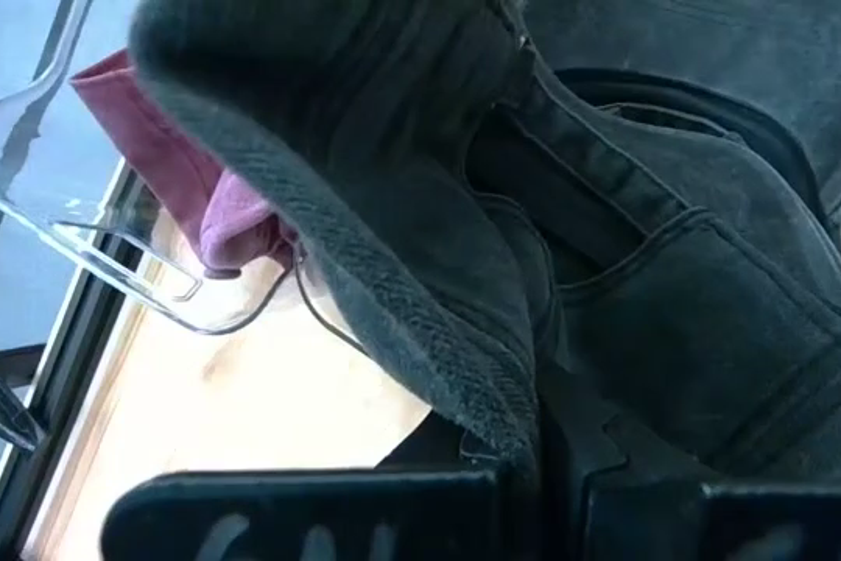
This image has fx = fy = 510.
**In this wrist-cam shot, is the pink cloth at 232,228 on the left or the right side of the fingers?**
Left.

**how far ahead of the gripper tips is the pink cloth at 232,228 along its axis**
3.9 in.

